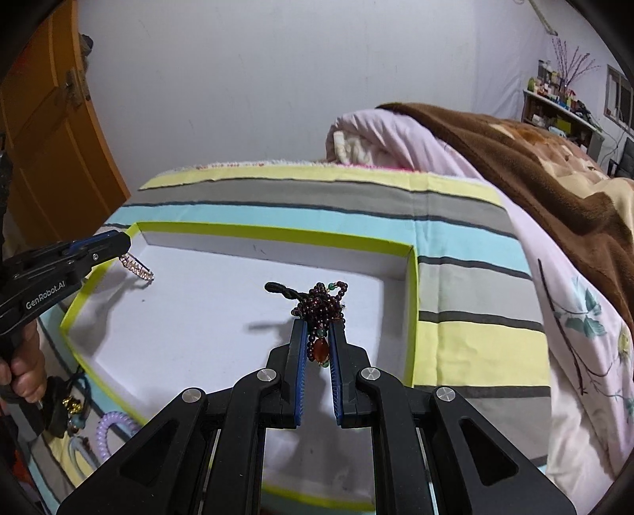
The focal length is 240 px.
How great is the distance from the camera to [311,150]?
119.5cm

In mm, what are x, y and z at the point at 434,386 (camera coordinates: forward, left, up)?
(115, -69, -69)

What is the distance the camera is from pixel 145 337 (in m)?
0.15

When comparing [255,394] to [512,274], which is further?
[512,274]

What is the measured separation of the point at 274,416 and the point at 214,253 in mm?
176

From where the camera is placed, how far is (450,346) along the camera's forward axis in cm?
12.9

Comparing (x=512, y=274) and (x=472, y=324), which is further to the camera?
(x=512, y=274)

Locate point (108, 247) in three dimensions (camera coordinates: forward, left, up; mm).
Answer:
(138, 160, 15)

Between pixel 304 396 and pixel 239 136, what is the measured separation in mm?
1224

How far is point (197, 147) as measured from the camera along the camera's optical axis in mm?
1019

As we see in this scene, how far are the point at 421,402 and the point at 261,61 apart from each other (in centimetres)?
123.6

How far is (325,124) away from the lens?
110.1cm

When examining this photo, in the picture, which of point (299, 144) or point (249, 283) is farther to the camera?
point (299, 144)

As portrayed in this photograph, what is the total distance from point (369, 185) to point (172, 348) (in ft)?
0.80

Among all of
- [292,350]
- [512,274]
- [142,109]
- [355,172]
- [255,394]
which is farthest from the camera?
[142,109]

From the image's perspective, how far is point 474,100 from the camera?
1.08 metres

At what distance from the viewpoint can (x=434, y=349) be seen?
0.13 meters

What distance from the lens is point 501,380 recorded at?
10.5cm

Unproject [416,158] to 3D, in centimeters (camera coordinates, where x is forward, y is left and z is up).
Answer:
(37.3, -17.7, 18.9)

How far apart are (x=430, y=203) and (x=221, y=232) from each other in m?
0.20

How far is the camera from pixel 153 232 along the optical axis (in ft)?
0.72

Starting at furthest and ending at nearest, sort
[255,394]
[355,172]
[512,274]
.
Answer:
[355,172]
[512,274]
[255,394]

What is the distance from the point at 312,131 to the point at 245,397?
4.202 ft
